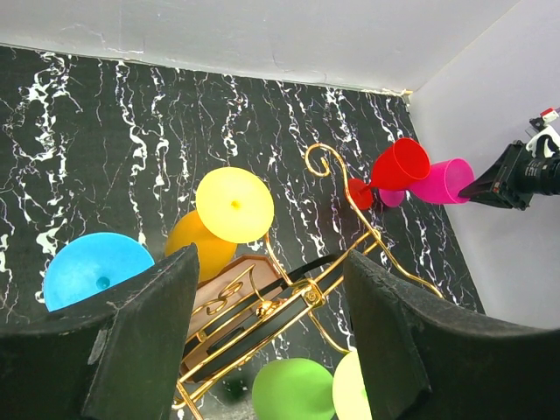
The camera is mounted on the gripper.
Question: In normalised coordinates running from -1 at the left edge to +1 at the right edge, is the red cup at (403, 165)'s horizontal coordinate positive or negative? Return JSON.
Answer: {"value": "positive"}

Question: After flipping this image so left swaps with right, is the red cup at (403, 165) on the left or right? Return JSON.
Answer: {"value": "left"}

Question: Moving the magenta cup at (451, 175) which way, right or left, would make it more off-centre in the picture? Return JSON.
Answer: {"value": "right"}

